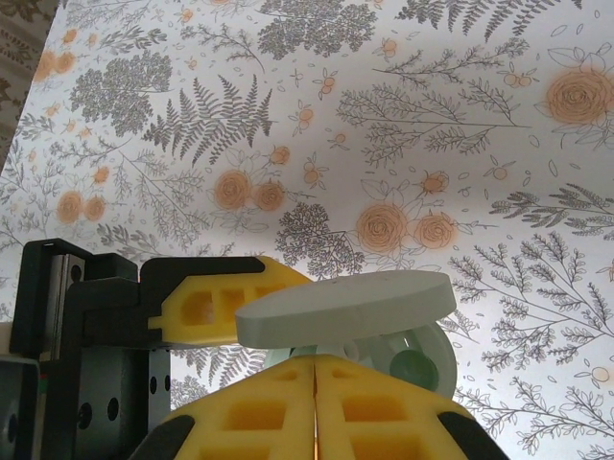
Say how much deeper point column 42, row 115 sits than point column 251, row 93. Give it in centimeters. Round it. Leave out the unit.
11
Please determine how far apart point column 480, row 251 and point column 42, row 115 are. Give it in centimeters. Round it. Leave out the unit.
54
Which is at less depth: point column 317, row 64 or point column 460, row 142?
point column 460, row 142
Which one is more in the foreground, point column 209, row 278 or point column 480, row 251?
point column 209, row 278
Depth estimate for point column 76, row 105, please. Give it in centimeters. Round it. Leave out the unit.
46
